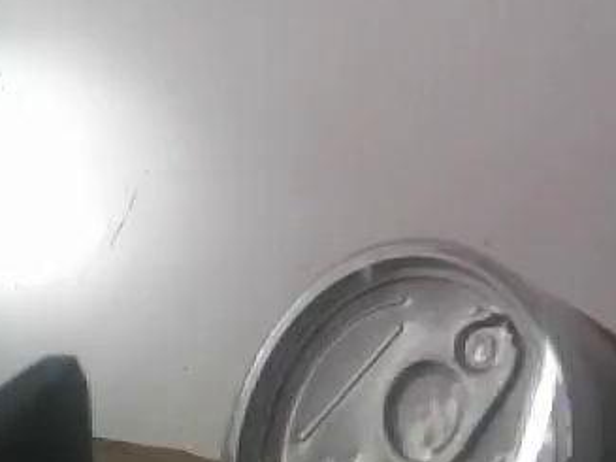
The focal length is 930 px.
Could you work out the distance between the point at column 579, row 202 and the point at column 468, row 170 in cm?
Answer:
4.5
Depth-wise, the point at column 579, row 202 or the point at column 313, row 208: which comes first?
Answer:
point at column 579, row 202
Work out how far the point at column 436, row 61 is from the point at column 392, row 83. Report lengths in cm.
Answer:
2.0
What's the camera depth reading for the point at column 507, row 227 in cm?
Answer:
27.3
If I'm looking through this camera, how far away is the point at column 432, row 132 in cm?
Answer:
30.8
